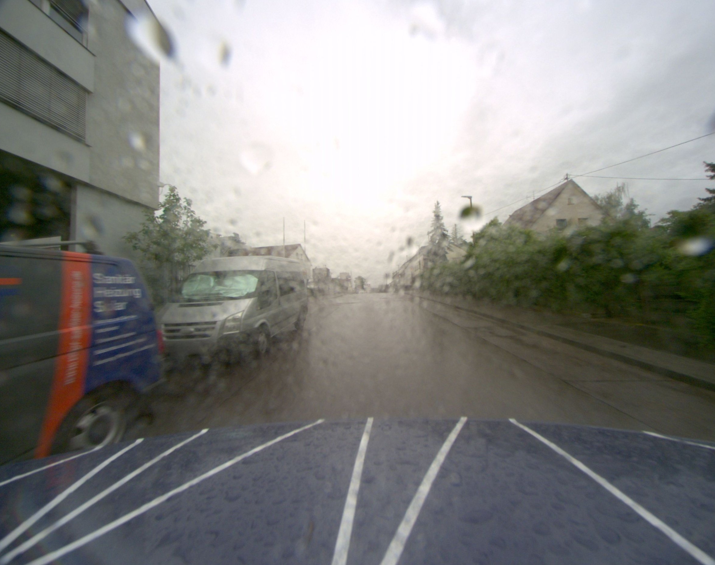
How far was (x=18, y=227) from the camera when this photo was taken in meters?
15.3

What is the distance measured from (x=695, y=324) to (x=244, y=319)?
332 inches

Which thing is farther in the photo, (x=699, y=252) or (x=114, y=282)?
(x=699, y=252)

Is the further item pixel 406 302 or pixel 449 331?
pixel 406 302

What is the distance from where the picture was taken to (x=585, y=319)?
7808mm

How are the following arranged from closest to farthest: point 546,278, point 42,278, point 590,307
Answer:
point 42,278 → point 590,307 → point 546,278

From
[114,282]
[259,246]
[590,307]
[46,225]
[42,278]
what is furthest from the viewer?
[259,246]

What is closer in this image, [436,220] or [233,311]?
[233,311]

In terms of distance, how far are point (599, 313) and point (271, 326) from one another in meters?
9.06

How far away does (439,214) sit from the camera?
108ft

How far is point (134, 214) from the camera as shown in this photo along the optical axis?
12263 mm

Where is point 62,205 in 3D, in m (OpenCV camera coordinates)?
(-12.06, -3.18, 11.99)

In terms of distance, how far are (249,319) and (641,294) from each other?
353 inches

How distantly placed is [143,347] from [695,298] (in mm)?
8608

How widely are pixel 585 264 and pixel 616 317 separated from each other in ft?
5.69

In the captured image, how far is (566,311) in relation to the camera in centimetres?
866

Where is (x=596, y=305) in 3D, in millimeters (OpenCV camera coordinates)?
(7085, 669, 7778)

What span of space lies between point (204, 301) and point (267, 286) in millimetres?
1284

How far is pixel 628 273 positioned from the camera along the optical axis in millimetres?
9181

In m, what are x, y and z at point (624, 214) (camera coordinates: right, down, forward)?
(35.22, -8.97, 34.34)

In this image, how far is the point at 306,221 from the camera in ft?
110

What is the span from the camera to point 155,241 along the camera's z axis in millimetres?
11465

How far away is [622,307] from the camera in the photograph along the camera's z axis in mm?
7609
